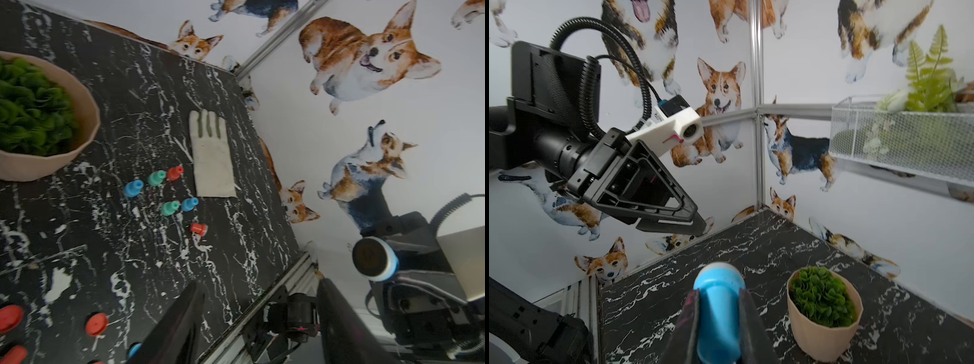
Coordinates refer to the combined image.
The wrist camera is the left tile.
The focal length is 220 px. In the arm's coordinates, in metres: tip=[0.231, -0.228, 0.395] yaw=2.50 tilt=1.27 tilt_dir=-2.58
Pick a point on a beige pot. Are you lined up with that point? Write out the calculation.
Beige pot: pixel (20, 168)
Spot straight below the gripper: (51, 323)
Offset right in the picture ≈ -0.111 m
Offset up in the picture ≈ 0.142 m
Picture right, in the arm's axes = (cos(yaw), sin(yaw)) = (cos(2.50), sin(2.50)) = (-0.801, 0.598)
Picture up, in the arm's axes = (-sin(yaw), cos(yaw)) = (-0.598, -0.801)
Move = offset right · picture right + offset up · picture up = -0.111 · (-0.801, 0.598) + 0.142 · (-0.598, -0.801) = (0.004, -0.180) m
Target = tip + move = (0.231, -0.228) + (0.004, -0.180) = (0.235, -0.408) m
Distance to move = √(0.004² + (-0.180)²) = 0.180 m
Lined up (within 0.02 m)? 0.180 ≥ 0.02, so no
